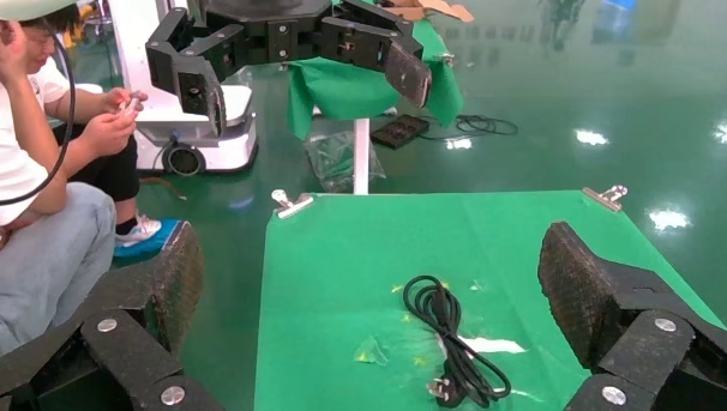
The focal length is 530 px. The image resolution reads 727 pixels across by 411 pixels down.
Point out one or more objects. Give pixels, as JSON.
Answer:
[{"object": "power cord", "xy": [452, 343]}]

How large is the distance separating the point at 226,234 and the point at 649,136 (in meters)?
2.244

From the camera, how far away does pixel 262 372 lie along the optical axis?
0.621m

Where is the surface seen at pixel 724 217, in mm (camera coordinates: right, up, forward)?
(1486, -49, 2232)

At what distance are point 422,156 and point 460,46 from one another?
1.682 metres

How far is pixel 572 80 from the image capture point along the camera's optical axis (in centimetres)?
345.6

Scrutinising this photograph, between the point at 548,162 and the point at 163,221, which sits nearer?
the point at 163,221

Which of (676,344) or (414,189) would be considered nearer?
(676,344)

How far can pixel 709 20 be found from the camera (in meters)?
4.420

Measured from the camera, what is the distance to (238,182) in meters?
2.573

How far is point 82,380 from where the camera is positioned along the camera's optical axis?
9.0 centimetres

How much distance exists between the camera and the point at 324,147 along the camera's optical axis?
2666 mm

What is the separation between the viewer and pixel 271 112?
3.240m

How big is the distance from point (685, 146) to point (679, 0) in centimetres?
294.8

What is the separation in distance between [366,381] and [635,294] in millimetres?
535

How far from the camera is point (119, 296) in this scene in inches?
4.16

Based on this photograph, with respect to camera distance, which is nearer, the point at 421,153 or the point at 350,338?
the point at 350,338

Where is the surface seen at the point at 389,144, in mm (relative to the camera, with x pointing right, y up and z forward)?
(130, 323, 2773)
